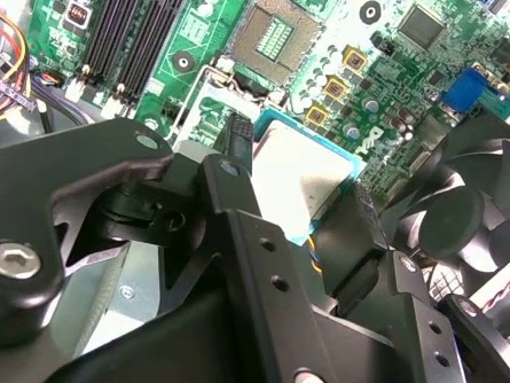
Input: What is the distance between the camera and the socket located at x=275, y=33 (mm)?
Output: 246 mm.
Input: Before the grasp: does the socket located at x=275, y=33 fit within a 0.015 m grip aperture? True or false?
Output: False.
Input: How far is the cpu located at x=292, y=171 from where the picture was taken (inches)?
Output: 5.9 in.
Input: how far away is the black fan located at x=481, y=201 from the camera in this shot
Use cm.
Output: 19.6 cm.
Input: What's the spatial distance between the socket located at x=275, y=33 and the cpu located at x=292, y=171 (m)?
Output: 0.134 m.
